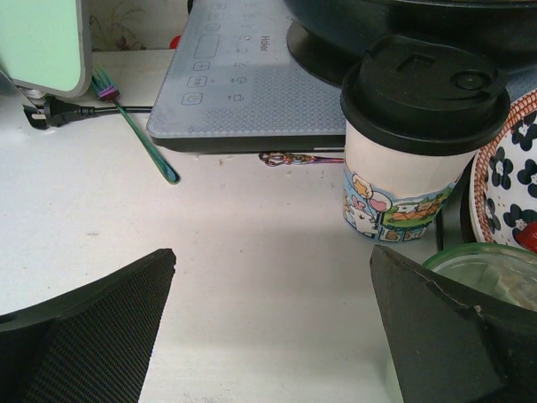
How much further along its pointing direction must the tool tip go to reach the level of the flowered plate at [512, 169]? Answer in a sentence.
To be level with the flowered plate at [512, 169], the gripper must still advance 9.0 cm.
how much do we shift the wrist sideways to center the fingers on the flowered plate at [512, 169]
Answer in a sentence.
Centering the tool tip on the flowered plate at [512, 169] calls for a sideways translation of 16.7 cm right.
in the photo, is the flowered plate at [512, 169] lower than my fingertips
No.
